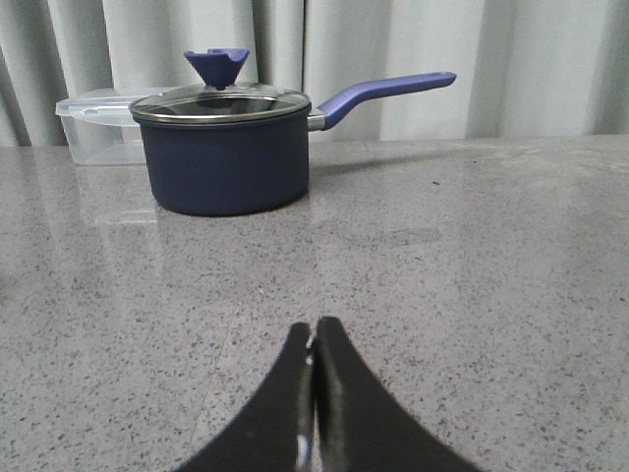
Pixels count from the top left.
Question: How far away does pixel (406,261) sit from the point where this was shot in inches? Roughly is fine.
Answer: about 14 inches

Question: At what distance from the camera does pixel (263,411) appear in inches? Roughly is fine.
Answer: about 3 inches

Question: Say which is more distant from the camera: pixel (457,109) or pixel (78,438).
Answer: pixel (457,109)

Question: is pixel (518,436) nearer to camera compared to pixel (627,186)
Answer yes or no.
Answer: yes

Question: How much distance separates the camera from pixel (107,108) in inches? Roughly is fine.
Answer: about 22 inches

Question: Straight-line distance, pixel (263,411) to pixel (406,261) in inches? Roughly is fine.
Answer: about 11 inches

